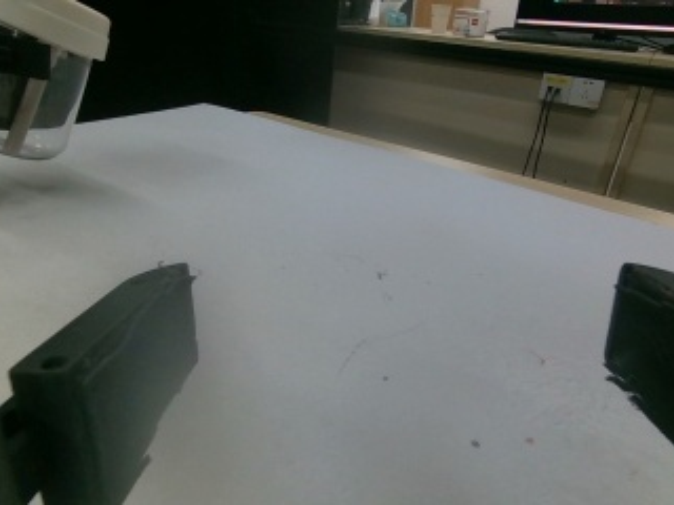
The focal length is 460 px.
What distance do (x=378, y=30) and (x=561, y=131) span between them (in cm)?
67.7

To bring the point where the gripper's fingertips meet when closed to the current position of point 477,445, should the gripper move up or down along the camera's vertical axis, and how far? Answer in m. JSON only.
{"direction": "down", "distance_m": 0.066}

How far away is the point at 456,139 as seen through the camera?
155.4 cm

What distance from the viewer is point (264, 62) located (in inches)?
46.73

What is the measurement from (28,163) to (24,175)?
3.5cm

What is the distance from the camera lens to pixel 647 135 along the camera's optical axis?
1247 mm

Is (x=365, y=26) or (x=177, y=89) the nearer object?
(x=177, y=89)

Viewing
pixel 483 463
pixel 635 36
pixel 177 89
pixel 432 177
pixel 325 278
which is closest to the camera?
pixel 483 463

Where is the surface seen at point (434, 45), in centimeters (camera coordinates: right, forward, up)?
(31.8, 146.3, 67.2)

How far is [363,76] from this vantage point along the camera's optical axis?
64.67 inches

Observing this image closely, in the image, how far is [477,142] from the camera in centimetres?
151.7

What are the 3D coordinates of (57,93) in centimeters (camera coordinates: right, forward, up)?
(-19.7, 33.0, 11.2)

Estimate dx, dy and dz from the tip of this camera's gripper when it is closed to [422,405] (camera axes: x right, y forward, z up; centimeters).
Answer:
(2.2, 7.8, -5.6)

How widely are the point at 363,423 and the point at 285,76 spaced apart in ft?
4.025

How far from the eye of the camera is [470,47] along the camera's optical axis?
4.607 feet

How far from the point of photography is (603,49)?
1245mm

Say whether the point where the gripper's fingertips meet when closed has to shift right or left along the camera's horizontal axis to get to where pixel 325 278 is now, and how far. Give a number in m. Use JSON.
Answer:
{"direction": "left", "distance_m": 0.021}

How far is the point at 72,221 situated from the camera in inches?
12.80

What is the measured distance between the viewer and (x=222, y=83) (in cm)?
109.2

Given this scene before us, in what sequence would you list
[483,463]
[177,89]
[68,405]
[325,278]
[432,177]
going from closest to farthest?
[68,405] → [483,463] → [325,278] → [432,177] → [177,89]

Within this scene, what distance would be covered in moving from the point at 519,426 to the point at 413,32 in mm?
1532

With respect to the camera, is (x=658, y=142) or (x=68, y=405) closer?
(x=68, y=405)

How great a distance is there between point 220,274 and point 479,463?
0.174 m

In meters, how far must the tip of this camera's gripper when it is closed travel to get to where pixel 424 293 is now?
0.158

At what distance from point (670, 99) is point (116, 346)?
59.79 inches

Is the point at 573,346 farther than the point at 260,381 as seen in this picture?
Yes

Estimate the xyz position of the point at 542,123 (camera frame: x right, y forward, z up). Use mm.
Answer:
(634, 1378, 400)
